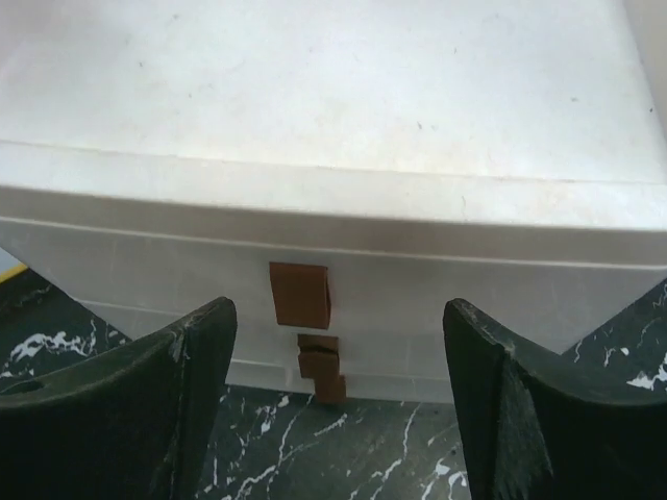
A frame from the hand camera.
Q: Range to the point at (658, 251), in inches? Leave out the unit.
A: 5.2
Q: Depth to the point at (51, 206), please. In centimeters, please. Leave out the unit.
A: 14.6
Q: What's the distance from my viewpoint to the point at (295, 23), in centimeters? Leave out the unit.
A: 19.5
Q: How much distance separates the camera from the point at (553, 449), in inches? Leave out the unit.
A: 2.5
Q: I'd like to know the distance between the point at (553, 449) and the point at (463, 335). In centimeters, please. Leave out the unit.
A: 5.4
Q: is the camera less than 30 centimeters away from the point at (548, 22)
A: yes
